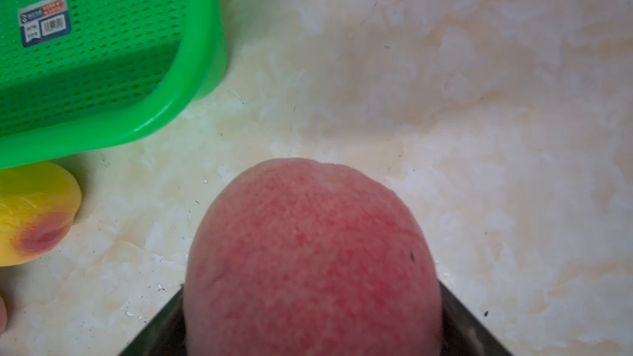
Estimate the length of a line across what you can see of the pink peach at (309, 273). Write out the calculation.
True size ≈ 6.5 cm
Edge pixels: (186, 273), (435, 273)
Apparent size = 435 − 186 = 249 px
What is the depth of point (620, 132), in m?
0.186
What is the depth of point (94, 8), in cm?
24.0
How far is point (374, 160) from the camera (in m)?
0.210
